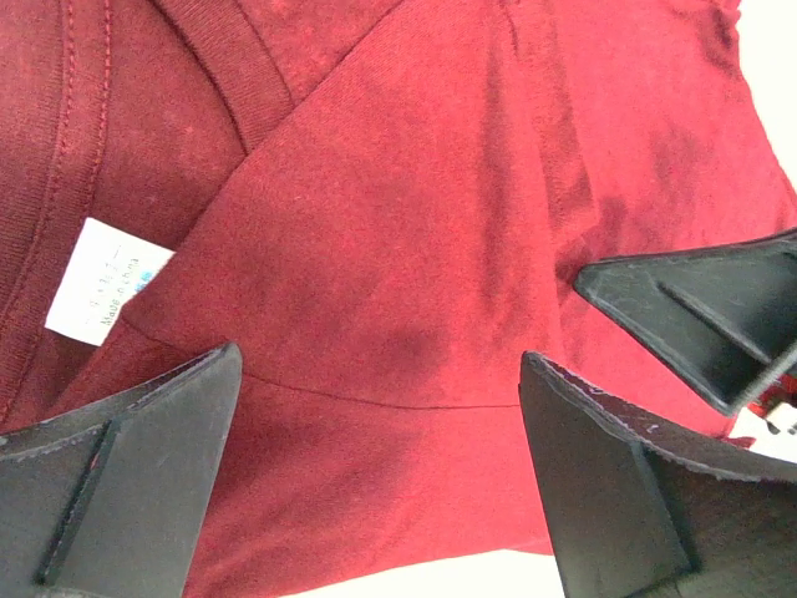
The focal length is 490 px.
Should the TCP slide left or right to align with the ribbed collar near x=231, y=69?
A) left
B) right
A
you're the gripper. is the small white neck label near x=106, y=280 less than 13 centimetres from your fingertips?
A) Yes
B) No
A
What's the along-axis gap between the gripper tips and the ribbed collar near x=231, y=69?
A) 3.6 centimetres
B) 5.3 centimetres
B
